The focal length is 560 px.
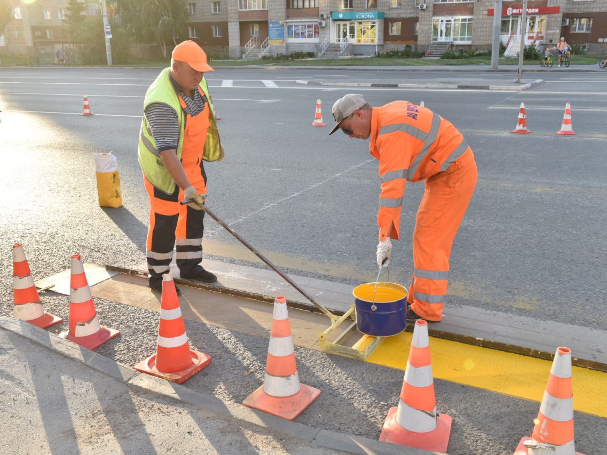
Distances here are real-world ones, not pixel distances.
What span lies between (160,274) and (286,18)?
5117cm

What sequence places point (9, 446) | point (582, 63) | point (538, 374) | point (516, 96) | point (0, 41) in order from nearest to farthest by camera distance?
point (9, 446), point (538, 374), point (516, 96), point (582, 63), point (0, 41)

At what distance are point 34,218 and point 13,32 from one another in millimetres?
75624

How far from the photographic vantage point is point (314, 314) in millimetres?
4191

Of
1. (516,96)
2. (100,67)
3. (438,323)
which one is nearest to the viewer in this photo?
(438,323)

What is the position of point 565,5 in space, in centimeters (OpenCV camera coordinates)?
(2045, -1732, 4376)

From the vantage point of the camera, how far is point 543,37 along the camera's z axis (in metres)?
44.1

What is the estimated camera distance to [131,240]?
586 cm

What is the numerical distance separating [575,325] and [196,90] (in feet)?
10.7

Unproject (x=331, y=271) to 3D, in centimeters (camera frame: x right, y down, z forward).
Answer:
(24, 39, 495)

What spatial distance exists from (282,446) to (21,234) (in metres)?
4.52

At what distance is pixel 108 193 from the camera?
688cm

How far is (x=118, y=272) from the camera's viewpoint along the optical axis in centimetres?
502

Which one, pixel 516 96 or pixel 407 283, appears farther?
pixel 516 96

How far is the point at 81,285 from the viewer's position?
3.81 m

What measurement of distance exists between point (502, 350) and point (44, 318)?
3.21 m

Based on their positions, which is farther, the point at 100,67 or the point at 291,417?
the point at 100,67

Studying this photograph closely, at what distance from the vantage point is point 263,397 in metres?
3.12

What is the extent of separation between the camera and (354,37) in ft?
167

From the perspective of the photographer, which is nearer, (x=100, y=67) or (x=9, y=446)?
(x=9, y=446)

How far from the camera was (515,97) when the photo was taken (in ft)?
55.3

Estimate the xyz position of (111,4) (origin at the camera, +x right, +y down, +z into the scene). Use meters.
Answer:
(-17.71, -20.68, 52.16)

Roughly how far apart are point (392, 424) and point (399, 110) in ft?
6.08
